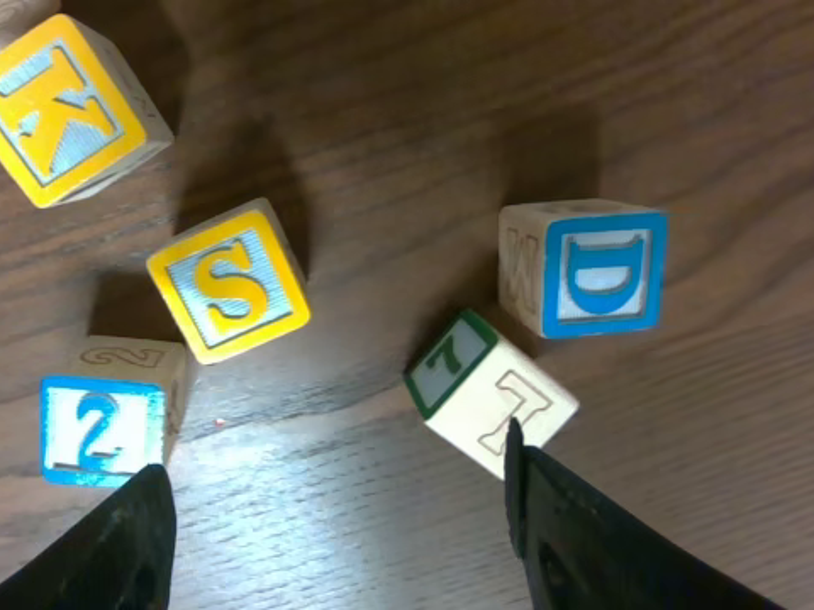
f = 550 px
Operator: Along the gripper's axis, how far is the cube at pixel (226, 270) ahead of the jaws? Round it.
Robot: Roughly 5 cm ahead of the tips.
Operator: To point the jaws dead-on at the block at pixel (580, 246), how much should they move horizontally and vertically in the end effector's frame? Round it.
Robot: Aligning the claw with the block at pixel (580, 246) in the gripper's frame takes 6 cm right and 3 cm up.
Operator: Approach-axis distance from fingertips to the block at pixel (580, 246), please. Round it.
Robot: 5 cm along the approach axis.
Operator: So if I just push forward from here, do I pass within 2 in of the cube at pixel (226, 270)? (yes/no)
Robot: yes
